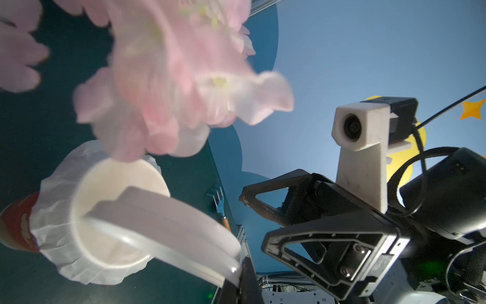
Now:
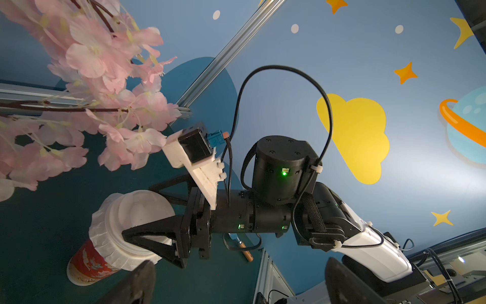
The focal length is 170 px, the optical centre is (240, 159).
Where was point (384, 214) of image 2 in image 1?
hidden
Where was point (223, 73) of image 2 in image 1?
[270, 16]
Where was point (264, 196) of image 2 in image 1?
moved
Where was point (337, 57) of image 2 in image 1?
[414, 59]
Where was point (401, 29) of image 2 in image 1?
out of view
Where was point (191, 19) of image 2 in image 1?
out of view
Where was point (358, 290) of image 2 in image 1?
on the gripper
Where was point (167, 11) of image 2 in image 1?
out of view
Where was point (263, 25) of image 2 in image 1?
out of view
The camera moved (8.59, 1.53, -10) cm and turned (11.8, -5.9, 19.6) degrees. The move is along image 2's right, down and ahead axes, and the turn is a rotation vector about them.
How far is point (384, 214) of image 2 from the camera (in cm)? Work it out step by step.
Same point in image 1: hidden, so can't triangulate
Depth by eye: about 61.4 cm
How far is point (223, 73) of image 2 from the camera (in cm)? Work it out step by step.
Same point in image 1: (270, 16)
Lens distortion: small, but non-square pixels can throw off triangulation
Depth by eye: about 62.6 cm
